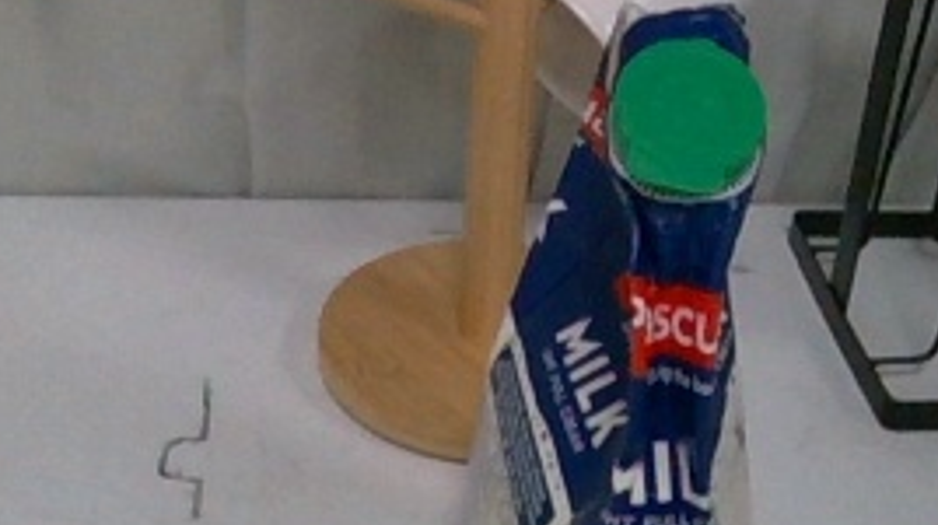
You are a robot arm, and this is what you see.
Input: If the two vertical halves of the frame changed places, would the green cap seen at x=684, y=99 be found to the right of the centre line?
Output: no
Input: Would the green cap seen at x=684, y=99 survive a crop that discards the right half of the image?
Output: no
